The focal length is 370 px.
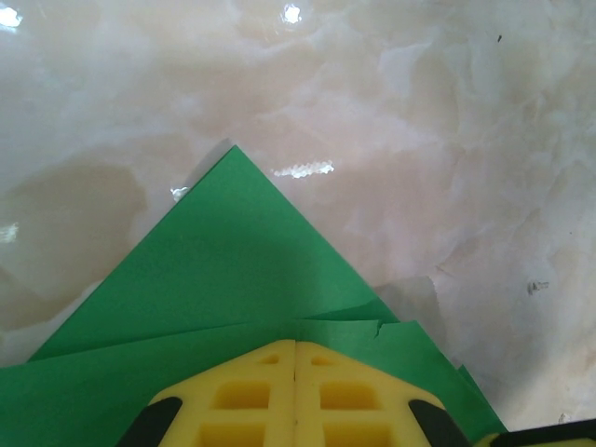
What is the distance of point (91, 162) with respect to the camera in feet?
0.234

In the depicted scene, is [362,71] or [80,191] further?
[362,71]

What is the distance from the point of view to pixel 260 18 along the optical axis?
84mm

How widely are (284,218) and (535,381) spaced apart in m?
0.137

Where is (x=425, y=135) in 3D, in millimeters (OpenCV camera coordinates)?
(40, -28, 110)

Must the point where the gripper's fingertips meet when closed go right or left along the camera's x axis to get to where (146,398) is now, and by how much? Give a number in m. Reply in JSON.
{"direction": "left", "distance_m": 0.034}

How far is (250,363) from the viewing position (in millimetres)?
77

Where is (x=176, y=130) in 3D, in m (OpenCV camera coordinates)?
(-0.025, -0.020, 0.078)

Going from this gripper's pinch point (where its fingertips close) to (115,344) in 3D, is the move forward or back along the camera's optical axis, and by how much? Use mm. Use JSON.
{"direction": "back", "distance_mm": 17}

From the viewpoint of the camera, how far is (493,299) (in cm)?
13.3

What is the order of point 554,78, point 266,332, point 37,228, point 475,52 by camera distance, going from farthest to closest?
1. point 554,78
2. point 475,52
3. point 266,332
4. point 37,228

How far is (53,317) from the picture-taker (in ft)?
0.233

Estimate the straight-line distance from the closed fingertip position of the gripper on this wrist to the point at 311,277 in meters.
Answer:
0.021

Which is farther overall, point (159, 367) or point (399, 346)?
point (399, 346)

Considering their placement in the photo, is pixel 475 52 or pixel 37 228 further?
pixel 475 52

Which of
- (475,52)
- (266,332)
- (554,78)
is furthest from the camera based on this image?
(554,78)

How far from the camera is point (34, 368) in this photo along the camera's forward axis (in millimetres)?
70

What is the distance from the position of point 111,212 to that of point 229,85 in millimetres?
38

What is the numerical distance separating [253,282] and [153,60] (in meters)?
0.053

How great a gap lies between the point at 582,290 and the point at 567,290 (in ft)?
0.040

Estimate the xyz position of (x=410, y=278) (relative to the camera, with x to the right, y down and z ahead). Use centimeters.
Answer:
(3.7, 1.6, 11.3)

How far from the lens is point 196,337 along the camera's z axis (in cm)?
8.5

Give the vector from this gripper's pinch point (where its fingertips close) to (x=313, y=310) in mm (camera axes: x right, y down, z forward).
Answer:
(5, -12, 4)

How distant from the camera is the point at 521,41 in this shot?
0.417ft

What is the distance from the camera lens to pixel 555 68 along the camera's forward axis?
0.138 metres

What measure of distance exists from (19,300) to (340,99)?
8.4 cm

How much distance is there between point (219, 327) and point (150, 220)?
30 millimetres
